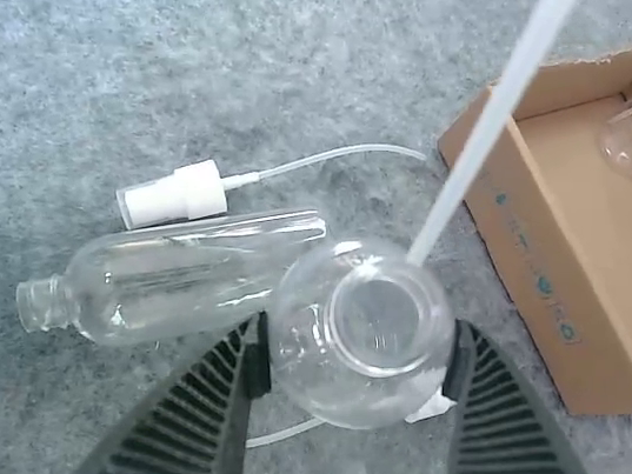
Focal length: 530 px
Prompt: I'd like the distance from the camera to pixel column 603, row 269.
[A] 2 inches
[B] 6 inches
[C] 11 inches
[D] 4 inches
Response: [C] 11 inches

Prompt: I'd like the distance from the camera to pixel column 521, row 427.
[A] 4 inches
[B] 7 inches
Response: [A] 4 inches

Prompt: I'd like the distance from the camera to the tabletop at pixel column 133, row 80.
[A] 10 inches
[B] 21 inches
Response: [A] 10 inches

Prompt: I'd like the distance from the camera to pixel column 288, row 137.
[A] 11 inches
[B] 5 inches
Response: [A] 11 inches

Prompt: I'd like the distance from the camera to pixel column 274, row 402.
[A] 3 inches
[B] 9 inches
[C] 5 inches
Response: [B] 9 inches

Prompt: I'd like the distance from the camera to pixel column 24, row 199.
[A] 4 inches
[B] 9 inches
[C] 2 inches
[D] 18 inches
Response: [B] 9 inches

